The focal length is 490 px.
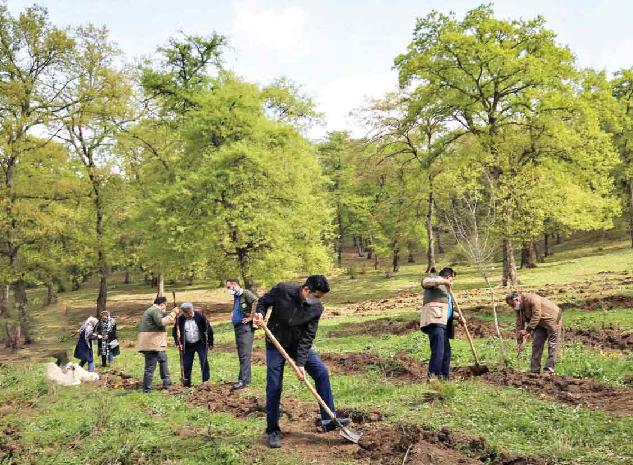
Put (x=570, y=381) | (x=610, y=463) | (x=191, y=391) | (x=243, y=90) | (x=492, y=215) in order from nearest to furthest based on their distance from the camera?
(x=610, y=463), (x=570, y=381), (x=191, y=391), (x=492, y=215), (x=243, y=90)

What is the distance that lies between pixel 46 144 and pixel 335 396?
2284 cm

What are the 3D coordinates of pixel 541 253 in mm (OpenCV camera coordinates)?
(22814, 2133, 49375)

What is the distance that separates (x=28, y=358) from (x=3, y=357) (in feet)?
6.93

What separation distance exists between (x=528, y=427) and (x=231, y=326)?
19.6 meters

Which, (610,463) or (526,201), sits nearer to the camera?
(610,463)

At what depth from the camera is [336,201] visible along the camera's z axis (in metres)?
49.9

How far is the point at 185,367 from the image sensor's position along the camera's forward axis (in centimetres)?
1086

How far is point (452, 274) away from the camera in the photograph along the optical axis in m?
8.58

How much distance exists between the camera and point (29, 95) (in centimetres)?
2372

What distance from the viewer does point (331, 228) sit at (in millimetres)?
29891

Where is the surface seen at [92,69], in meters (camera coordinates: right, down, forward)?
(-12.68, -9.23, 27.66)

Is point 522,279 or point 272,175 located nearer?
point 272,175

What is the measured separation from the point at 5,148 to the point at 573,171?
28.9 metres

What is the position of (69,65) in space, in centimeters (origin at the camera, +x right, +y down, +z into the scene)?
(-1304, -884, 2578)

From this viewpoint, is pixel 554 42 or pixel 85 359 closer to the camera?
pixel 85 359

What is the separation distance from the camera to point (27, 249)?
24.3 meters

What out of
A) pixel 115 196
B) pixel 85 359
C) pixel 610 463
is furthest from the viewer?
pixel 115 196

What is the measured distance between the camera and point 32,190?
24.6 metres

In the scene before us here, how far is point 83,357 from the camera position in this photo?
14297 millimetres

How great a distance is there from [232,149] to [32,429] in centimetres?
1678

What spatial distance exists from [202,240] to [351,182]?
3008cm

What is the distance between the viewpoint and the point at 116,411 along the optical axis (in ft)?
28.4
